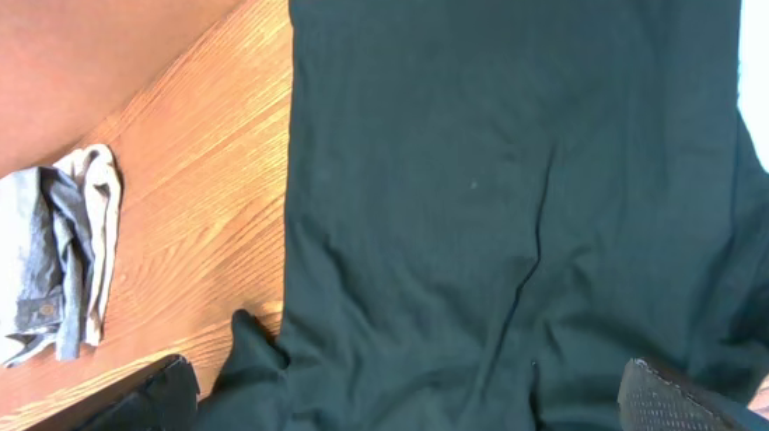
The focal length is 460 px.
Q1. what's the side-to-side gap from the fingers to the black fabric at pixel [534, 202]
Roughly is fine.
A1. right 10 cm

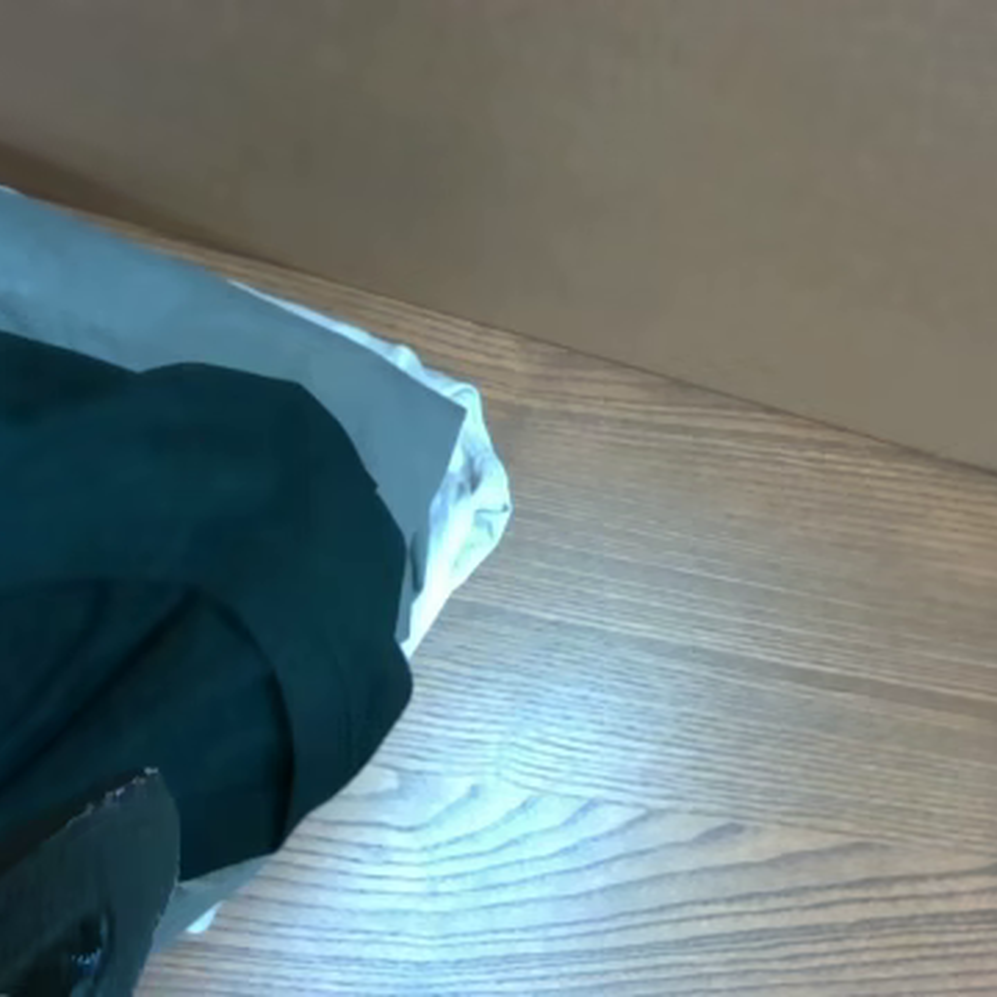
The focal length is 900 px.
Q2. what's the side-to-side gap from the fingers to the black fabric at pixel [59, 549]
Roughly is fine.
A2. left 18 cm

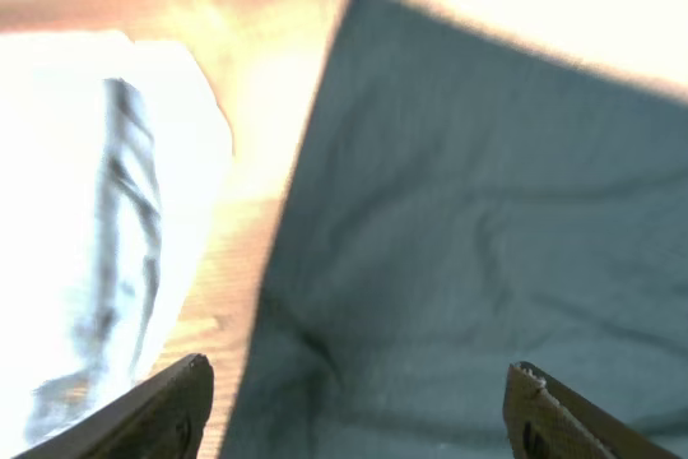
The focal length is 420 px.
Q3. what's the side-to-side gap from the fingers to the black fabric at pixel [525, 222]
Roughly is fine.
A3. right 13 cm

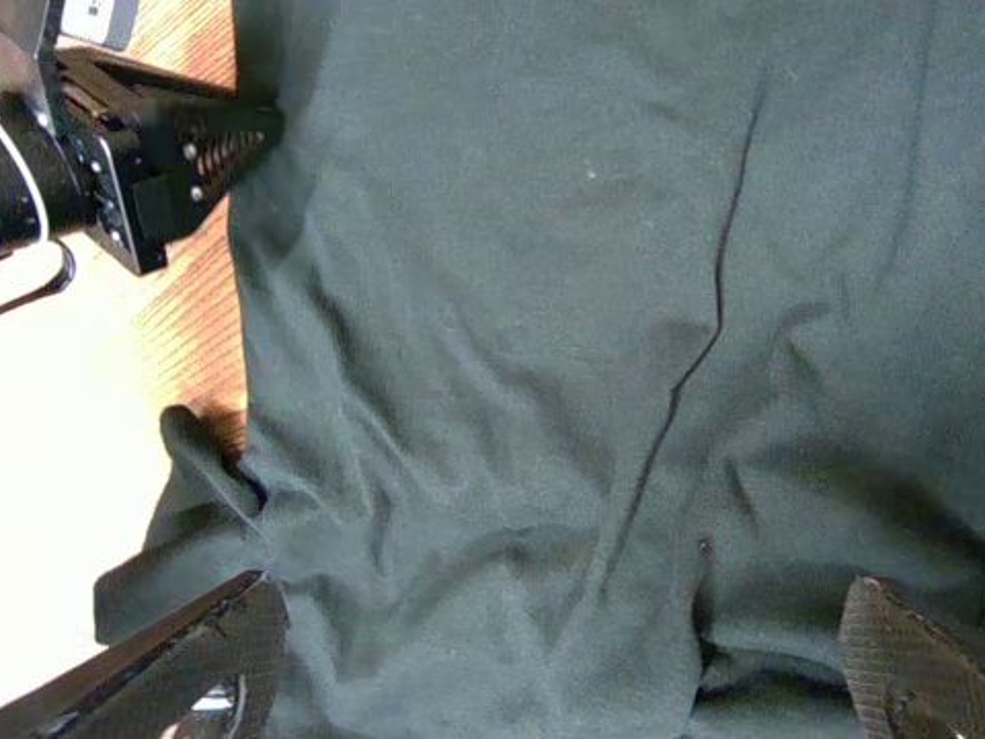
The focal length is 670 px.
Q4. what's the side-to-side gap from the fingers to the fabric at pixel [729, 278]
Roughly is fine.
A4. right 6 cm

